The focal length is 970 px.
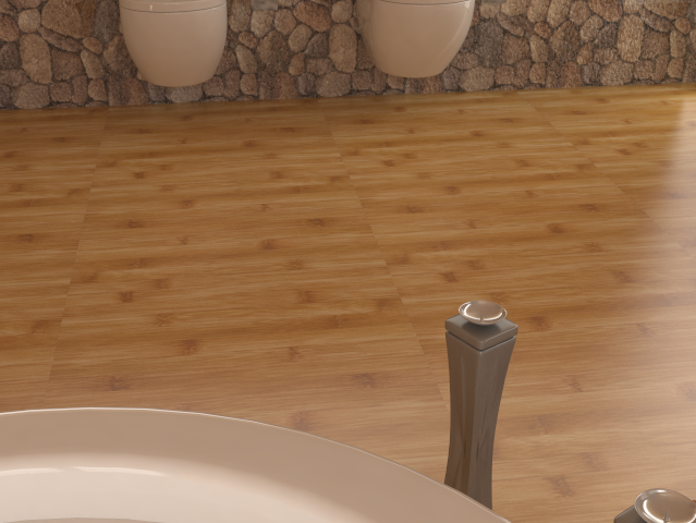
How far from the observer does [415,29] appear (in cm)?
334

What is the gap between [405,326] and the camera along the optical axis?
2311mm

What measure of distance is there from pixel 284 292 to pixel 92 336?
49 cm

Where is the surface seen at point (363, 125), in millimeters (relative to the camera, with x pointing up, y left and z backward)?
(509, -56, -3620)

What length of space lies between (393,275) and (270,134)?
1.17 metres

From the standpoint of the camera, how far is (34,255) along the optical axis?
2.62 m

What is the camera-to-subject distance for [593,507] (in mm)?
1753

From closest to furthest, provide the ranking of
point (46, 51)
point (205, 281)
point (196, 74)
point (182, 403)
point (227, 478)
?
point (227, 478), point (182, 403), point (205, 281), point (196, 74), point (46, 51)

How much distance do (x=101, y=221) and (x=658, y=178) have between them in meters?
1.78

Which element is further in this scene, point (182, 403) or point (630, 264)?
point (630, 264)

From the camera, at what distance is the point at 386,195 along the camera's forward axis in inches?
119

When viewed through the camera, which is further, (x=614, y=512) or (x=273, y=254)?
(x=273, y=254)

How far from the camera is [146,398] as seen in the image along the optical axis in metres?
2.03

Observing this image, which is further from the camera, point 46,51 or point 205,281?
point 46,51

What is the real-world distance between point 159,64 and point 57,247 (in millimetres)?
936

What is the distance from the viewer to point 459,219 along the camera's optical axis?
113 inches

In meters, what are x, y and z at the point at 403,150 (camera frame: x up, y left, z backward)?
(0.39, -0.19, -3.38)

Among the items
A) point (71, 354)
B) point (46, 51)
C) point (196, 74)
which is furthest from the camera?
point (46, 51)

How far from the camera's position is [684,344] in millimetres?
2254

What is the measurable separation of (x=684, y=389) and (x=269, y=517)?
1559 mm

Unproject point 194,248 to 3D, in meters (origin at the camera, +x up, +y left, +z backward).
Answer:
(0.03, 0.43, -2.67)

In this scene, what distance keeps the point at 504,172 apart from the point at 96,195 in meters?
1.33

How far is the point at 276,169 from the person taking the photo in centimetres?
321
